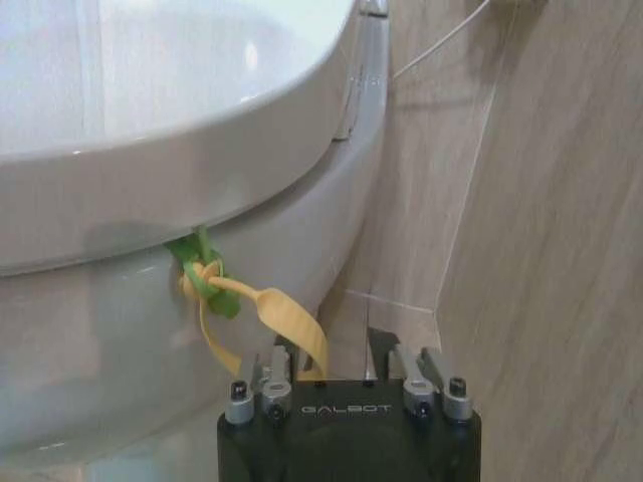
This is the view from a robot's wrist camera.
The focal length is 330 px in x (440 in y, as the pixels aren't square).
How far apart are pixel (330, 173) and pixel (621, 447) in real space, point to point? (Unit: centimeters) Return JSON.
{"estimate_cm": 30.4}
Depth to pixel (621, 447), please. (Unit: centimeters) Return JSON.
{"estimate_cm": 26.1}
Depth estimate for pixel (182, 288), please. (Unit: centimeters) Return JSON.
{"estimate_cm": 17.9}
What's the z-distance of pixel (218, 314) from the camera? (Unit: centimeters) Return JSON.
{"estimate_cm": 20.1}
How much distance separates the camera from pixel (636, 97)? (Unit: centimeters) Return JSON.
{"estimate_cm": 31.6}
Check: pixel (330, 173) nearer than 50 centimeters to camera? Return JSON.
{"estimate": true}
